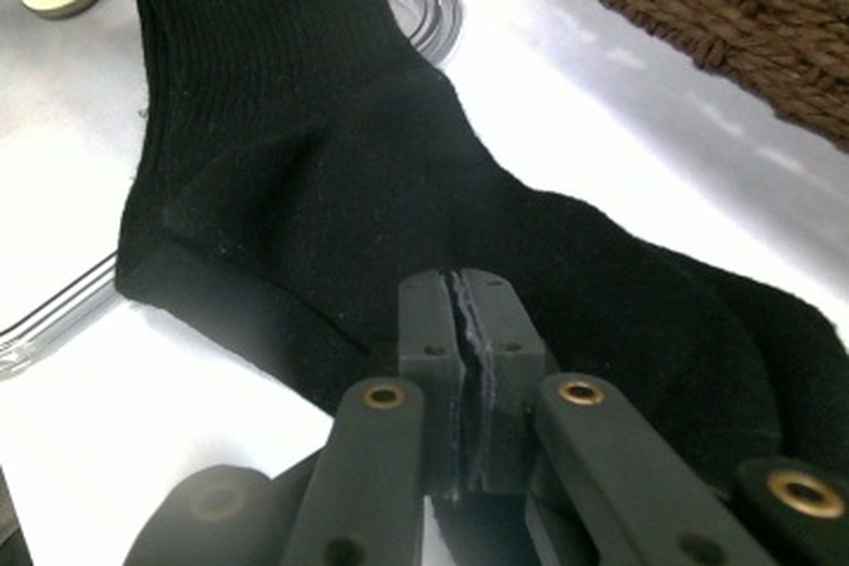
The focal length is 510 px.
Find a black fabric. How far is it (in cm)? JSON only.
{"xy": [324, 187], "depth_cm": 13.6}
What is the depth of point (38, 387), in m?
0.140
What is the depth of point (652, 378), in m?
0.098
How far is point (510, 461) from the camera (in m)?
0.073
